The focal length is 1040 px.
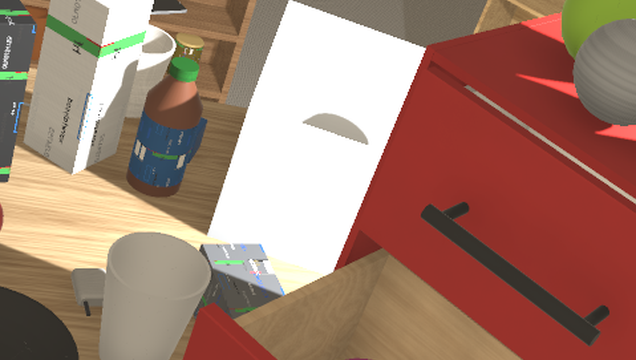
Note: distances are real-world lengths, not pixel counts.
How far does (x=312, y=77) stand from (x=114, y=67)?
0.319 meters

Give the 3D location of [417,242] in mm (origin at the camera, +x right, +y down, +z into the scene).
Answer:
(67, 42, 692)

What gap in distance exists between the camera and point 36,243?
105.2 centimetres

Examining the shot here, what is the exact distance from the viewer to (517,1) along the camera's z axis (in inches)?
109.03

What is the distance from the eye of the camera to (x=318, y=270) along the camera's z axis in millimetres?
1156

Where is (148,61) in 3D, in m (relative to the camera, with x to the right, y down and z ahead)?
(-0.201, -0.140, 1.244)

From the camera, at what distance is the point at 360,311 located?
31.38 inches

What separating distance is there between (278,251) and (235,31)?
156.1cm

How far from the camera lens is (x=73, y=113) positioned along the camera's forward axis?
1130mm

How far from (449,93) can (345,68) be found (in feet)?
2.324

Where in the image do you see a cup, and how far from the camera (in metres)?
[141,316], 0.888 metres

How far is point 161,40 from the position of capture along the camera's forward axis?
1.300m

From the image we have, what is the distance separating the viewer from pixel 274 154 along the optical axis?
1.086 m

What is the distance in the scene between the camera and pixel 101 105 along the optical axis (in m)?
1.140
